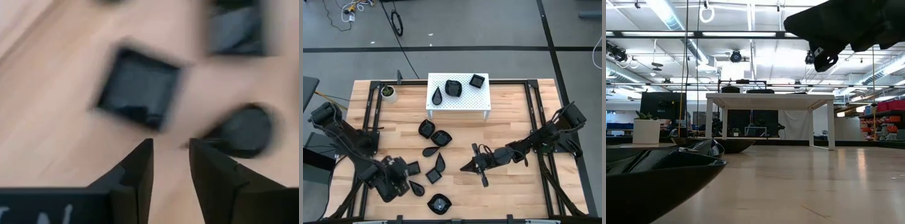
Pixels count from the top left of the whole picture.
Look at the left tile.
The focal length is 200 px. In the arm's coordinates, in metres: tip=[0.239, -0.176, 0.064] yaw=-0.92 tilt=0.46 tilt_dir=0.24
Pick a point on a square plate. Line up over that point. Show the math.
Square plate: pixel (140, 88)
Going straight down, the gripper lands at: (149, 141)
Gap right in the picture ≈ -0.008 m
Gap up in the picture ≈ 0.047 m
Picture right, in the arm's axes = (cos(yaw), sin(yaw)) = (cos(-0.92), sin(-0.92)) = (0.606, -0.796)
Picture up, in the arm's axes = (-sin(yaw), cos(yaw)) = (0.796, 0.606)
Move = gap right × picture right + gap up × picture up = -0.008 × (0.606, -0.796) + 0.047 × (0.796, 0.606) = (0.033, 0.035) m
Goal = tip + move = (0.239, -0.176) + (0.033, 0.035) = (0.272, -0.141) m
Length of the move = √(0.033² + 0.035²) = 0.048 m
Already lined up (within 0.02 m)? 0.048 ≥ 0.02, so no
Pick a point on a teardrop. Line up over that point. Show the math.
Teardrop: pixel (246, 131)
Going straight down, the gripper lands at: (149, 141)
Gap right in the picture ≈ 0.086 m
Gap up in the picture ≈ 0.007 m
Picture right, in the arm's axes = (cos(yaw), sin(yaw)) = (cos(-0.92), sin(-0.92)) = (0.606, -0.796)
Picture up, in the arm's axes = (-sin(yaw), cos(yaw)) = (0.796, 0.606)
Move = gap right × picture right + gap up × picture up = 0.086 × (0.606, -0.796) + 0.007 × (0.796, 0.606) = (0.058, -0.064) m
Goal = tip + move = (0.239, -0.176) + (0.058, -0.064) = (0.297, -0.240) m
Length of the move = √(0.058² + (-0.064)²) = 0.086 m
Already lined up (within 0.02 m)? 0.086 ≥ 0.02, so no
